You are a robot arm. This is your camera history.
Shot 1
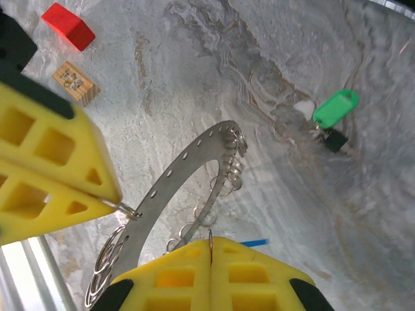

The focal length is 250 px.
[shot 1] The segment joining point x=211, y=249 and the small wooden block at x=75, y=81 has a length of 298 mm.
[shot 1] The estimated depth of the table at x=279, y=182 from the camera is 234 mm.
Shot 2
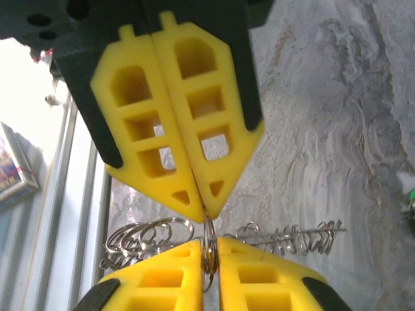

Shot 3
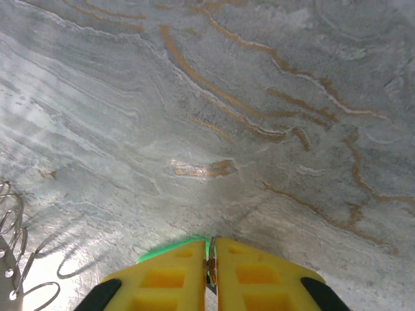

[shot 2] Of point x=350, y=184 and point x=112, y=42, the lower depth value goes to point x=112, y=42.
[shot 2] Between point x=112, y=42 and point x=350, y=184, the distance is 249 mm.
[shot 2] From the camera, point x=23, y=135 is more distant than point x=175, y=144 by 204 mm.
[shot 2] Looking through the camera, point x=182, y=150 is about 78 mm away.
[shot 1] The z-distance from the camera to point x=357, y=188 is 219 mm.
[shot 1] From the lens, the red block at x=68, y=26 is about 309 mm away.
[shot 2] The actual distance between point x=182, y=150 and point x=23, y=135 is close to 285 mm.
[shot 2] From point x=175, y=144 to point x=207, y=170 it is 13 mm.
